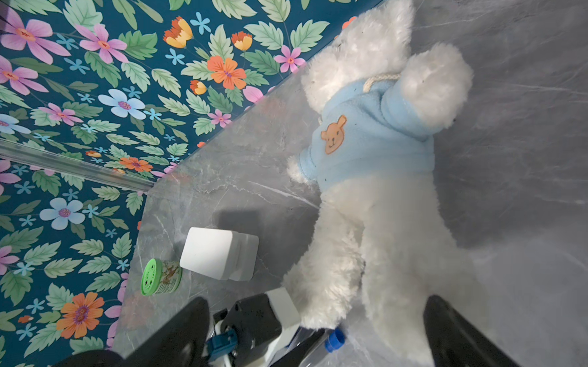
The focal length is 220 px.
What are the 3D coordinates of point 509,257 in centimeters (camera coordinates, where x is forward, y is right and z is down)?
(17.1, 17.6, 5.6)

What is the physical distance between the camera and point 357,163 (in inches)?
6.59

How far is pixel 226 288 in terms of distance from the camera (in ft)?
1.309

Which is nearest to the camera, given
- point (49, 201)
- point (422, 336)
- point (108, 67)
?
point (422, 336)

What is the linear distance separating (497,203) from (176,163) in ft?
2.648

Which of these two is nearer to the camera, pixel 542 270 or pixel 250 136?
pixel 542 270

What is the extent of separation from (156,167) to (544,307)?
90.8 cm

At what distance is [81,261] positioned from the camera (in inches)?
27.85

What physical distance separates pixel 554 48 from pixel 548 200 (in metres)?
0.136

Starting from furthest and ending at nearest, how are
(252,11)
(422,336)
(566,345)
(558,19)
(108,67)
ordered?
(108,67), (252,11), (558,19), (566,345), (422,336)

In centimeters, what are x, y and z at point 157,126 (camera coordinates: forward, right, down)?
(62.0, -35.6, -14.1)

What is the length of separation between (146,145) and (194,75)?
313 millimetres

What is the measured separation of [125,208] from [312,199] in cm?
78.1

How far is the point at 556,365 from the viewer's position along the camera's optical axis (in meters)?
0.140

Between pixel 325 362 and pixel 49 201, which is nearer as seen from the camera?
pixel 325 362

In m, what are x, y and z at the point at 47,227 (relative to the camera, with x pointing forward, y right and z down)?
(0.680, -0.679, 0.114)

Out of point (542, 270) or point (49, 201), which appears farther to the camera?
point (49, 201)

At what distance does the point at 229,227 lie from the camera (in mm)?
450

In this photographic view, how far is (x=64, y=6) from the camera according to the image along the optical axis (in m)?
0.386

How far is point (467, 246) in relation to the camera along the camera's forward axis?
0.625ft

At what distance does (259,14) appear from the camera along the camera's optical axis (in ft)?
1.273

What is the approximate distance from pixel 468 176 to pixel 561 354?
5.27 inches

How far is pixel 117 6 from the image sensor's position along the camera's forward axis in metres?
0.385
